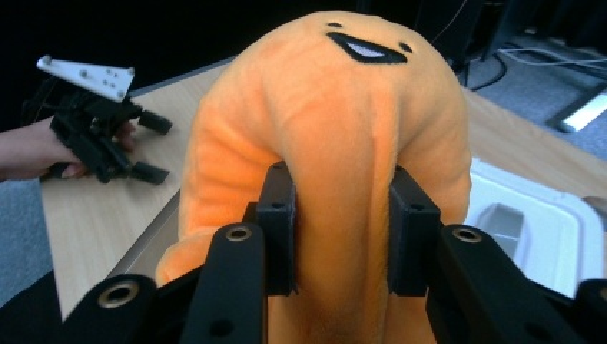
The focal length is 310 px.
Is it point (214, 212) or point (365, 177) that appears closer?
point (365, 177)

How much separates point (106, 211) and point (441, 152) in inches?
14.96

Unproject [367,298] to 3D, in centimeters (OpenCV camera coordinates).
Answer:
(1.9, 3.7, 9.0)

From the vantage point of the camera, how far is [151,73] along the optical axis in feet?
2.81

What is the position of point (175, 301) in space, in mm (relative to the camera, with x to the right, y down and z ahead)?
(-27, 27, 64)

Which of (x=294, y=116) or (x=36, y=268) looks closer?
(x=294, y=116)

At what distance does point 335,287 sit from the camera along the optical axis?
8.7 cm

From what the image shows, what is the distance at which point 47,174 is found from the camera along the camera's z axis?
39.9 centimetres

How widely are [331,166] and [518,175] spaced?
39.7cm

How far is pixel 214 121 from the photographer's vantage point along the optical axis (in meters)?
0.10

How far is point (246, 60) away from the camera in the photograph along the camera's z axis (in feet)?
0.32

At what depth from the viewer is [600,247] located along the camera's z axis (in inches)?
11.97

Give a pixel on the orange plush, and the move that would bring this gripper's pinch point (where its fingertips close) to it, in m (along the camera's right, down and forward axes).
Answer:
[322,144], offset (-0.004, -0.014, -0.033)

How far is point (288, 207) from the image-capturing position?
0.245 feet

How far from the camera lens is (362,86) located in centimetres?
8.2

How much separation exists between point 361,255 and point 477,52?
174.4cm

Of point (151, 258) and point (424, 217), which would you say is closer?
point (424, 217)

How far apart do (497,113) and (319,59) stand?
47.2 cm
